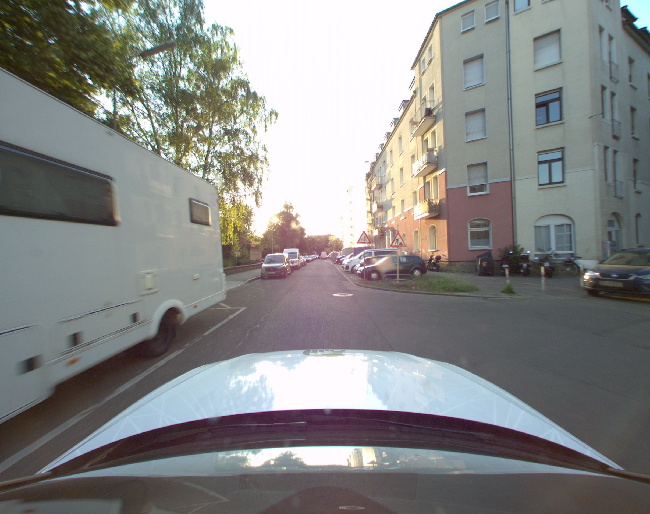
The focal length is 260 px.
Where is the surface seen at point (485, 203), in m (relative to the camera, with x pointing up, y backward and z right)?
(3.38, -16.67, 10.22)

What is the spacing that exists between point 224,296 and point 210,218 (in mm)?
1944

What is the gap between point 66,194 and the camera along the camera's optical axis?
2710 mm

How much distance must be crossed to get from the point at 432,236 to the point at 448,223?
3.13 metres

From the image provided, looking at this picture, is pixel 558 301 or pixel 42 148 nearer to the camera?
pixel 42 148

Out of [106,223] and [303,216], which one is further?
[303,216]

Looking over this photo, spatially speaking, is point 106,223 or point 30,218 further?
point 106,223

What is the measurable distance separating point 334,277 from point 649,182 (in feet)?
74.3

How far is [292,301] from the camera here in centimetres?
878

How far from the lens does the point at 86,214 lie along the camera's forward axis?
291 centimetres

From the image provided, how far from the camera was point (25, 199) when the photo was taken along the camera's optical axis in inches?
90.7

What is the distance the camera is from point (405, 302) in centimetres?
824

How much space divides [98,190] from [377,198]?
4008 cm

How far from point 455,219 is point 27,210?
19.1 meters

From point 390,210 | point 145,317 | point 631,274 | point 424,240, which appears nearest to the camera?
point 145,317

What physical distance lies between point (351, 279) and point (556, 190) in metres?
12.8

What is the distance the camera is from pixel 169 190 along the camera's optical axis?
4366 mm

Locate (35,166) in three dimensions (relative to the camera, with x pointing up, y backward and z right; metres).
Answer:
(0.84, -2.39, -2.73)

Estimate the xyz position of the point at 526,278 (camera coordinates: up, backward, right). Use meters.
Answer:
(-1.07, -13.53, 10.30)

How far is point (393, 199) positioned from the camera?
31.5 meters

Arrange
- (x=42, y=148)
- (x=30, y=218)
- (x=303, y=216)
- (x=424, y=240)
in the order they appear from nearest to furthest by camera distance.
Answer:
(x=30, y=218) → (x=42, y=148) → (x=424, y=240) → (x=303, y=216)

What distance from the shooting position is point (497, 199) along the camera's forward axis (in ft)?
53.6

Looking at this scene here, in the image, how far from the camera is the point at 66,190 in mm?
2675
